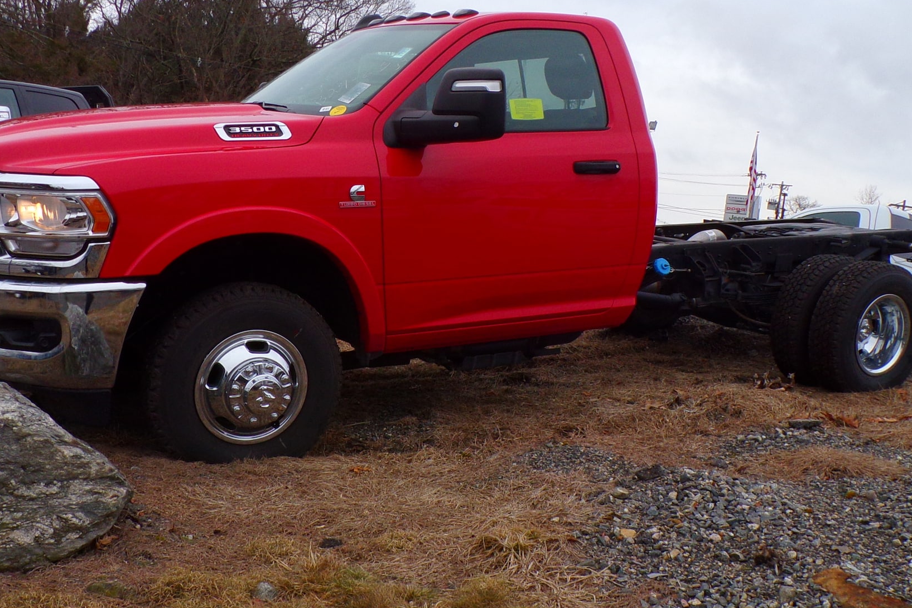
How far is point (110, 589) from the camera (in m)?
3.031
